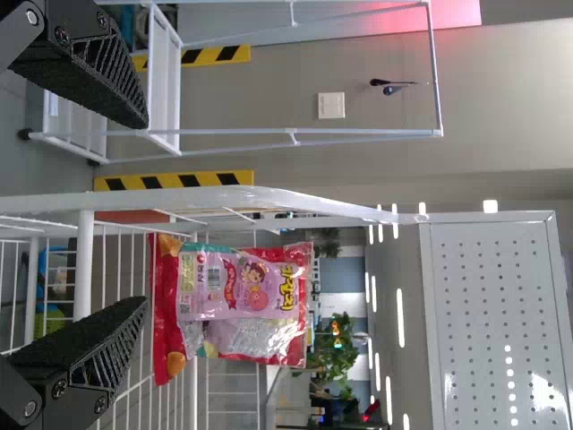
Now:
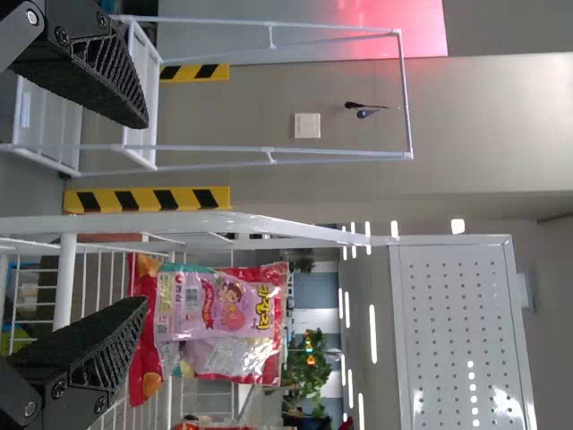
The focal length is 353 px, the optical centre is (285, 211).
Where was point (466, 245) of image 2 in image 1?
[504, 223]
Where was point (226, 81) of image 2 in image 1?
[247, 63]
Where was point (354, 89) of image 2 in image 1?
[380, 65]
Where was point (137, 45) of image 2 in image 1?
[158, 29]
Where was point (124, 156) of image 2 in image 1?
[149, 141]
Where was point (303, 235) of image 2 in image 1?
[328, 211]
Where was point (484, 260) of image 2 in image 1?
[524, 238]
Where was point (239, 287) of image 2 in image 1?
[262, 267]
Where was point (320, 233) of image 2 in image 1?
[345, 210]
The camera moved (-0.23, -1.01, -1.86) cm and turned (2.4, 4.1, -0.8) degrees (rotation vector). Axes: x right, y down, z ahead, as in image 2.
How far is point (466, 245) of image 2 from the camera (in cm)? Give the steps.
Same point in image 1: (504, 223)
Lens distortion: small
With the camera's turn undone = (504, 223) rotated by (-2.4, -4.1, 0.8) degrees = (471, 240)
Shift in x = 471 - 466 = 5 px, too small to triangulate
Depth by eye ≈ 54.0 cm
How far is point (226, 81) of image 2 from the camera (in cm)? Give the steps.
Same point in image 1: (247, 63)
Lens distortion: small
With the camera's turn undone = (247, 63) rotated by (-2.4, -4.1, 0.8) degrees = (224, 78)
Shift in y = 78 - 81 = -3 px, too small to triangulate
Depth by eye ≈ 170.6 cm
